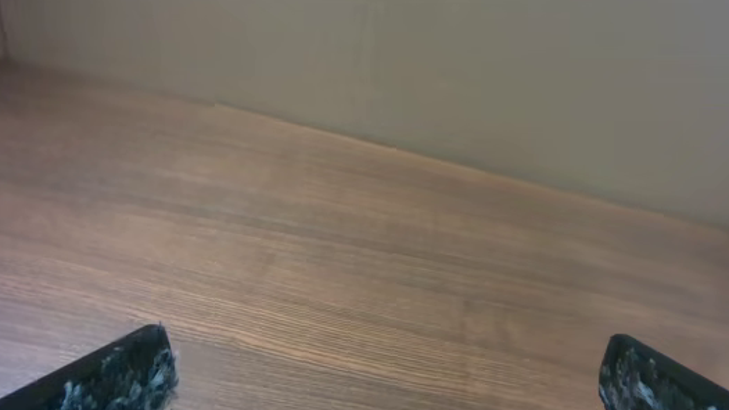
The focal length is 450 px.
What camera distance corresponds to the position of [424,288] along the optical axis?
38.6 centimetres

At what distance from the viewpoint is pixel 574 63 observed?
552mm

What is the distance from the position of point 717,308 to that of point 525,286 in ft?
0.718

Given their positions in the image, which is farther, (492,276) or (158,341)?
(492,276)

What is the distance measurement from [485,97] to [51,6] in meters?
0.588

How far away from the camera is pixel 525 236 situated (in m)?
0.494

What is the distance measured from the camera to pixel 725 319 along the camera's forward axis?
16.90 inches

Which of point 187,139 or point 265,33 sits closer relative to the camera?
point 187,139

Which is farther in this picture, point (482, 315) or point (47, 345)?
point (482, 315)

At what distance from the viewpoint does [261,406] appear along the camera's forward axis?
0.269 metres

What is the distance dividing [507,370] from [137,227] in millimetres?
316

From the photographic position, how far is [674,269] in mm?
494

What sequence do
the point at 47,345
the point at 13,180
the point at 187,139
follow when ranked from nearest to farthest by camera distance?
the point at 47,345, the point at 13,180, the point at 187,139

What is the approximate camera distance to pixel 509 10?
534mm

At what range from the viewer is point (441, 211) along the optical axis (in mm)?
507

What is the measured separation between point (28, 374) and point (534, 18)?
0.579 metres

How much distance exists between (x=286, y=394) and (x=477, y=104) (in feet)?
1.481

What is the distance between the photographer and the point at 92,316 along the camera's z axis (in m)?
0.301

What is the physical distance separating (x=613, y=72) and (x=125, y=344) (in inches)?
24.45

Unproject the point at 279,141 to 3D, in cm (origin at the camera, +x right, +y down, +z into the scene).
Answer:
(-10.7, -8.0, 57.6)

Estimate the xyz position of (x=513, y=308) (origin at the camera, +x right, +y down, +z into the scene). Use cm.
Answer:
(13.0, 9.0, 38.6)

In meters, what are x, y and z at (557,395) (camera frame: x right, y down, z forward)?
(0.138, 0.136, 0.314)

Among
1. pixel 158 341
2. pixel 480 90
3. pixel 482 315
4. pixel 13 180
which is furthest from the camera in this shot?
pixel 480 90
